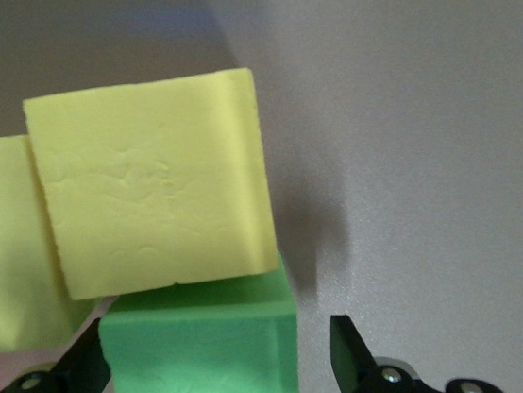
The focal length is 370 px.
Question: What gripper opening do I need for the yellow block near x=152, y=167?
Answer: 2.4 inches

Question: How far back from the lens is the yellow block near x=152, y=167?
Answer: 4.0 inches

